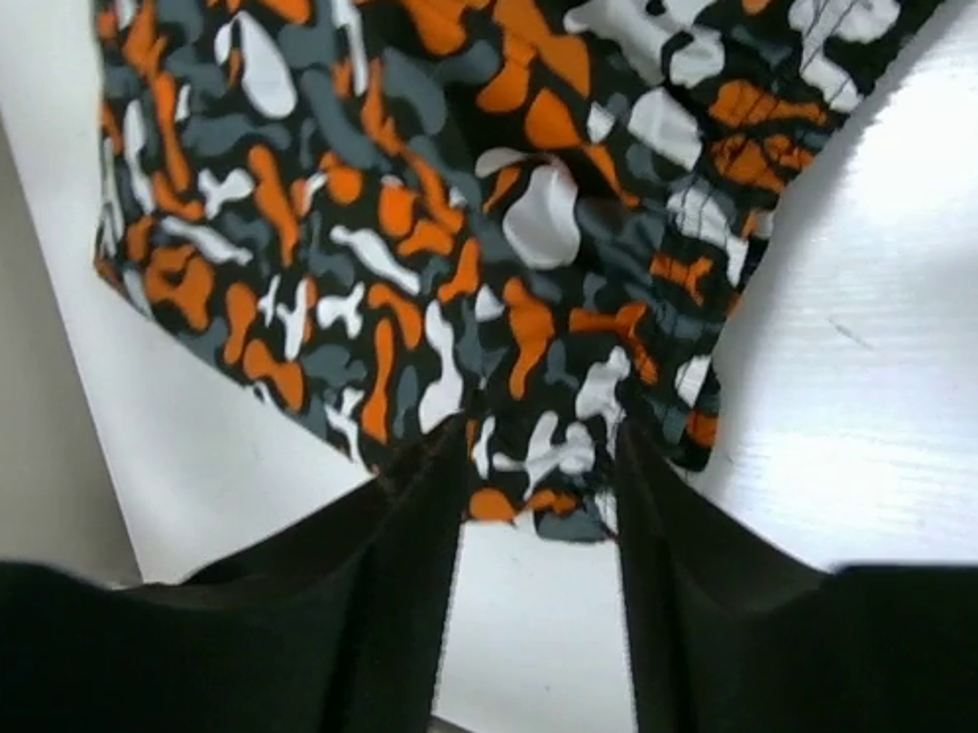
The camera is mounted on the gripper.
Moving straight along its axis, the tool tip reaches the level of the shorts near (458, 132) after 20.2 cm.
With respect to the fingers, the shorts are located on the left.
